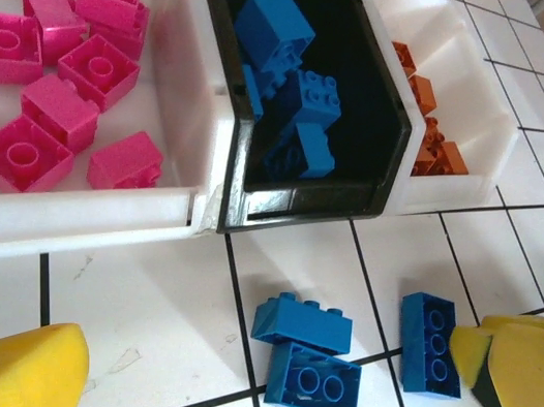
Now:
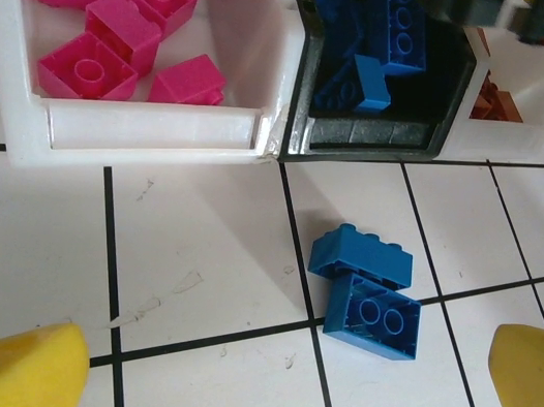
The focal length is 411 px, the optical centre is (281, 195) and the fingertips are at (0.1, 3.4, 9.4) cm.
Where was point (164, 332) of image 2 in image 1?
out of view
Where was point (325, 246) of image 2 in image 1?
[266, 316]
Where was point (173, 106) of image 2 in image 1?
[105, 193]
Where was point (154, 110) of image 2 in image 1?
[85, 198]
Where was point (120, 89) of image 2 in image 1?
[55, 171]
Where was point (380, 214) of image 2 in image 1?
[326, 272]
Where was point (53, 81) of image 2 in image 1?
out of view
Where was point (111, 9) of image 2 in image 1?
[45, 93]
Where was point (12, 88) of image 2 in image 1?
out of view
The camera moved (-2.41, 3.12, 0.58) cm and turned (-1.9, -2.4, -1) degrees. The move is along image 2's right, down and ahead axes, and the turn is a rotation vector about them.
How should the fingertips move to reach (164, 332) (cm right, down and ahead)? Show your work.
In image 1: out of view, so can't triangulate
Depth ≈ 18.9 cm
Right of the camera = (x − centre x) × depth / focal length = (164 − 281) × 18.9 / 411 = -5.4 cm
Down from the camera = (y − centre y) × depth / focal length = (332 − 195) × 18.9 / 411 = 6.3 cm
From the fingertips = (right, down, depth) − fingertips = (-5.4, 6.3, 18.9) − (0.1, 3.4, 9.4) = (-5.5, 2.9, 9.5) cm
Between the fingers? no
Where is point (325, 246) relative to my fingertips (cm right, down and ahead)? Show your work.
In image 1: (266, 316)
Lens distortion: small
Corrected for the turn = (266, 316) rotated by (1.9, 2.4, 1) degrees = (281, 301)
Shift in y = 301 − 246 = 55 px
Pixels from centre = 301 − 195 = 106 px
Depth = (focal length × move down − pixels from centre × move ahead) / shift = (411 × 3.12 − 106 × 0.58) / 55 = (1282.32 − 61.48) / 55 = 1220.84 / 55 = 22.2 cm
Right of the camera = (x − centre x) × depth / focal length = (325 − 281) × 22.2 / 411 = 2.4 cm
Down from the camera = (y − centre y) × depth / focal length = (246 − 195) × 22.2 / 411 = 2.8 cm
From the fingertips = (right, down, depth) − fingertips = (2.4, 2.8, 22.2) − (0.1, 3.4, 9.4) = (2.3, -0.6, 12.8) cm
Between the fingers? no
